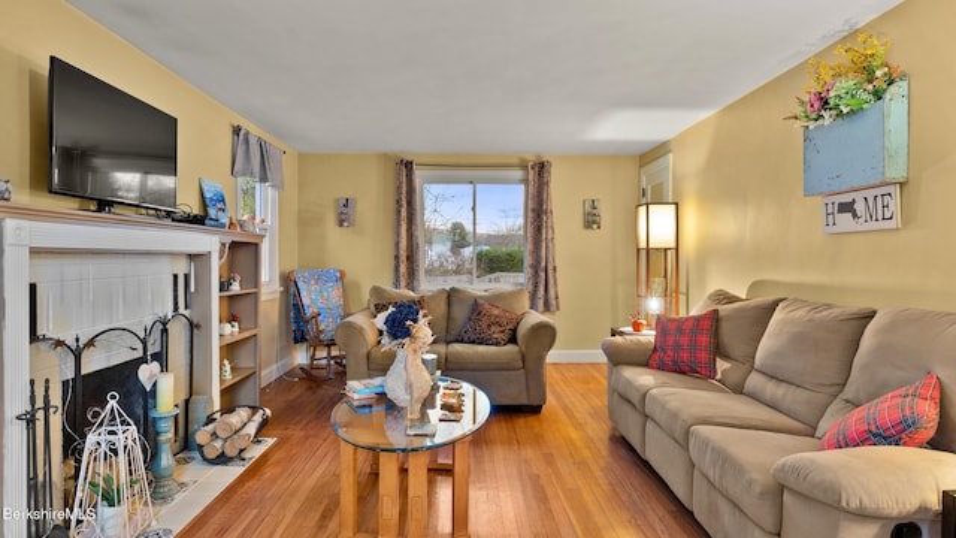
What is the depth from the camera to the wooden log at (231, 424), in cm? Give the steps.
Edge pixels: (215, 434), (251, 408)
Actual span parallel to the image plane ≈ 27.4 cm
Apparent span = √((251 − 215)² + (434 − 408)²) = 44 px
Focal length ≈ 490 px
Depth = focal length × actual span ÷ apparent span = 490 × 27.4 ÷ 44 = 305.1 cm
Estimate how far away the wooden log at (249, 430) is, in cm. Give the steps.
Edge pixels: (269, 411), (224, 455)
Actual span parallel to the image plane ≈ 37.9 cm
Apparent span = √((269 − 224)² + (455 − 411)²) = 63 px
Depth = focal length × actual span ÷ apparent span = 490 × 37.9 ÷ 63 = 294.8 cm
